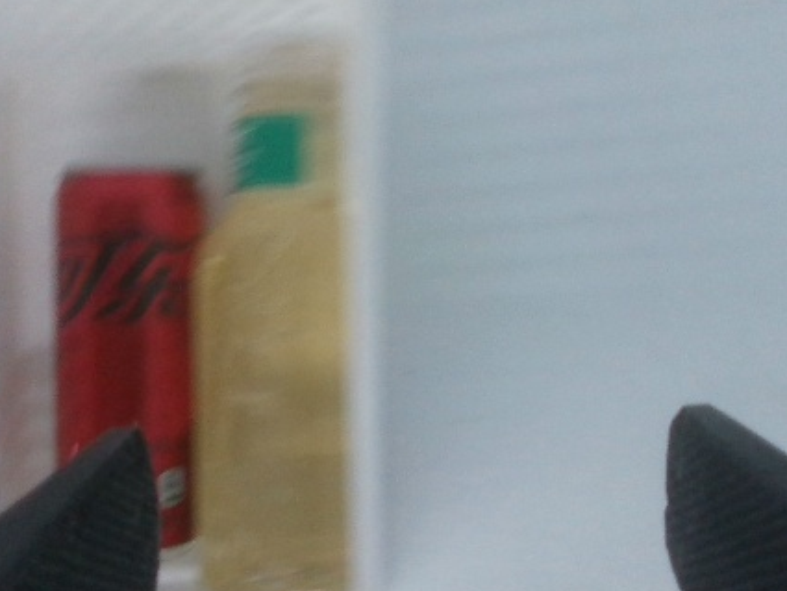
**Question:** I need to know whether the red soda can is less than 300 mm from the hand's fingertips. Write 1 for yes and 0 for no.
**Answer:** 1

